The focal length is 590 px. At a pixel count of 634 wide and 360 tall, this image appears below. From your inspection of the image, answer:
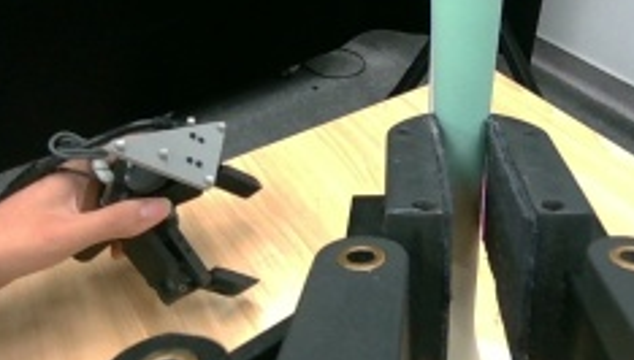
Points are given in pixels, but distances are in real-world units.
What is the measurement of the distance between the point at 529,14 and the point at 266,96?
31.96 inches

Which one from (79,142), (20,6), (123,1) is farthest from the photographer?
(123,1)

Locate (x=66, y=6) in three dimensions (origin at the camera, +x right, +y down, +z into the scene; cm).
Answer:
(-56.0, -39.7, 140.3)

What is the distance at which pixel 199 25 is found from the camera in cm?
158.3

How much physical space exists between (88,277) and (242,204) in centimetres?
13.9

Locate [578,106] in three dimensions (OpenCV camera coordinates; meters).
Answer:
(0.752, -0.208, 1.590)

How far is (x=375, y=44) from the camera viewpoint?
199.1 cm

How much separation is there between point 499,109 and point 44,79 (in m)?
1.192

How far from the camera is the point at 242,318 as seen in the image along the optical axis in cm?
47.7

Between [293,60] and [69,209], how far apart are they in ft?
4.690

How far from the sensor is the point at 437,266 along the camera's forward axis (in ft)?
0.251

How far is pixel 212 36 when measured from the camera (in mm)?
1621

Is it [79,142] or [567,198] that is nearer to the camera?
[567,198]

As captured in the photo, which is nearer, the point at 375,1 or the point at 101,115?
the point at 101,115

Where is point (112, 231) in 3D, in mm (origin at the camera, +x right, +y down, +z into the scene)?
(-130, 32, 411)

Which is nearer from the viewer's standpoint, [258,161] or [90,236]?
[90,236]

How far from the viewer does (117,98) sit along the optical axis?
1596 millimetres

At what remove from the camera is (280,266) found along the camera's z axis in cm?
51.1

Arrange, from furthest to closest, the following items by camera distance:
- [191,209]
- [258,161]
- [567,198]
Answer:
[258,161]
[191,209]
[567,198]

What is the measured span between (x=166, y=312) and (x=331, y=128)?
0.863ft

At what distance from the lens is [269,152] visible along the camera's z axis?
62.9 centimetres

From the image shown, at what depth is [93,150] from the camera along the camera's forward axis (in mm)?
420

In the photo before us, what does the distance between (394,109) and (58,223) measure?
37.7cm
